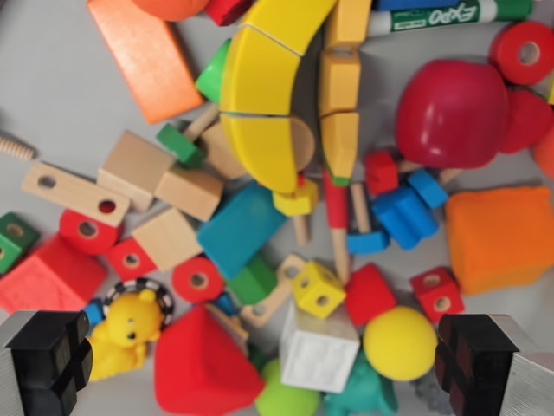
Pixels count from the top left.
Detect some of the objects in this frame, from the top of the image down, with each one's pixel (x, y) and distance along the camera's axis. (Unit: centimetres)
1. orange rectangular block: [347, 24], 28.5 cm
2. orange rectangular block: [144, 48], 30.9 cm
3. orange rectangular block: [340, 70], 29.4 cm
4. red toy apple: [452, 113], 28.7 cm
5. red toy apple: [531, 118], 31.6 cm
6. yellow cube with hole: [303, 201], 34.3 cm
7. teal rectangular block: [248, 219], 35.0 cm
8. teal rectangular block: [16, 237], 35.6 cm
9. orange cube block: [498, 238], 34.9 cm
10. red pyramid block: [57, 276], 33.5 cm
11. yellow cube with hole: [317, 290], 36.7 cm
12. red pyramid block: [368, 295], 38.1 cm
13. yellow ball: [400, 343], 35.9 cm
14. yellow bear figurine: [118, 343], 37.5 cm
15. white cube block: [316, 354], 37.0 cm
16. red pyramid block: [199, 369], 34.6 cm

